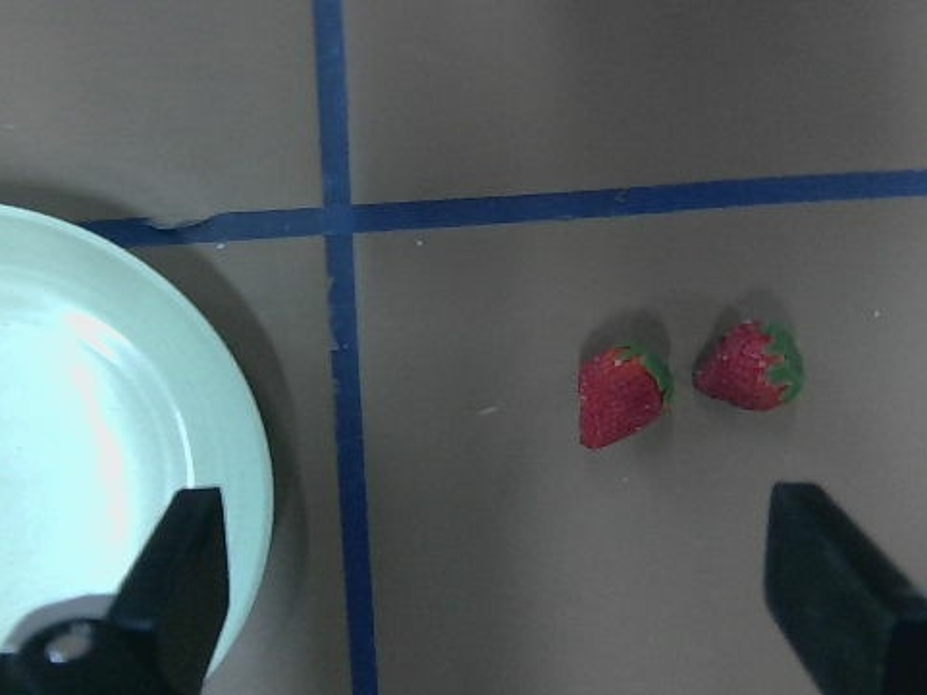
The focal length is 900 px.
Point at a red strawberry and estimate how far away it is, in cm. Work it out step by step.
Pixel: (627, 380)
Edge pixels: (581, 409), (666, 372)
Size in the image = sqrt((666 - 581)**2 + (409 - 372)**2) = 93 px
True size ~ 3.3 cm
Depth = focal length * true size / size in the image = 900 * 3.3 / 93 = 31.9 cm
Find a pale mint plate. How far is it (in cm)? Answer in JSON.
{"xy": [14, 393], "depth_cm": 30.5}
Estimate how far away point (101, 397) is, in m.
0.308
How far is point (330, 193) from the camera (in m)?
0.309
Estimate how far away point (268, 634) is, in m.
0.334
